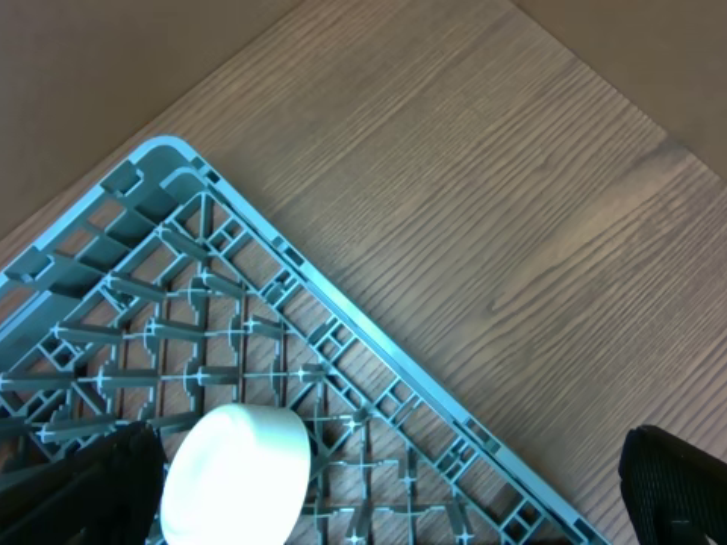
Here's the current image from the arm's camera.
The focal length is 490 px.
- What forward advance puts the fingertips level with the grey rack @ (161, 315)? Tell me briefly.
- About 32.2 cm, forward only.
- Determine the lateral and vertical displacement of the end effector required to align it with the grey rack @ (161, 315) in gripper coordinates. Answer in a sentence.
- Move the gripper 21.5 cm to the left and 15.5 cm down.
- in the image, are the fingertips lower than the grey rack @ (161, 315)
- Yes.
